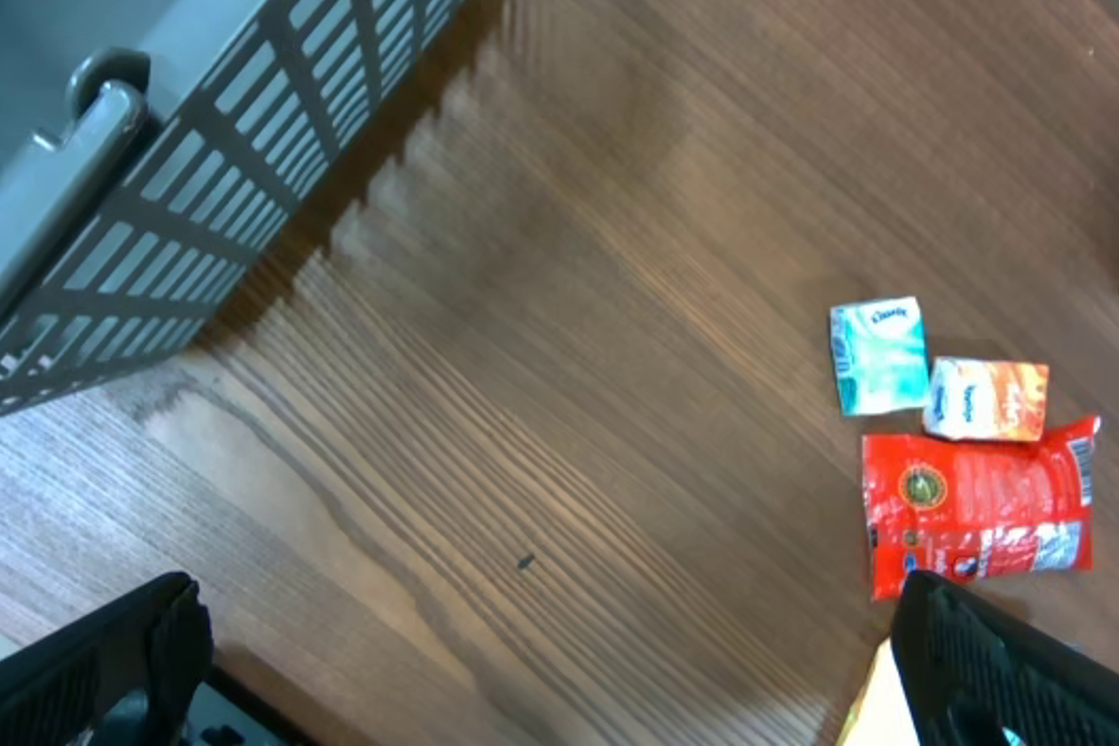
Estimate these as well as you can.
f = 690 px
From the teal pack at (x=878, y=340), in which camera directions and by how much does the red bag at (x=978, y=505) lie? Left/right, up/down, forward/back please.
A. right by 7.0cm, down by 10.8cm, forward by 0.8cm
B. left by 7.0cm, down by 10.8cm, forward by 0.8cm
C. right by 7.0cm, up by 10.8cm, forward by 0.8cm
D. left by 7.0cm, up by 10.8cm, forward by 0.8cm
A.

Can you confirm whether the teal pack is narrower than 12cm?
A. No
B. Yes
B.

